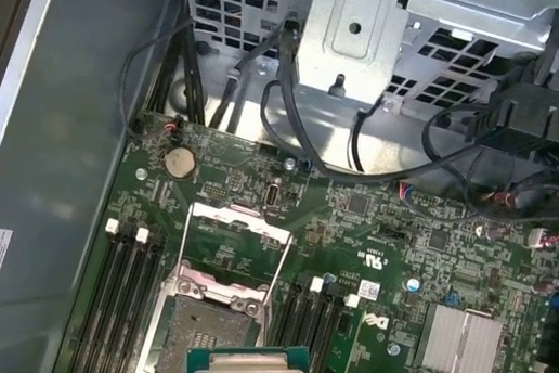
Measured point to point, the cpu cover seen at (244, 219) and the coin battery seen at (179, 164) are 7.3 cm apart.
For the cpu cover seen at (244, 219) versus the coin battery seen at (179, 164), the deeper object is the coin battery.
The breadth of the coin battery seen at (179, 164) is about 2.2 cm.
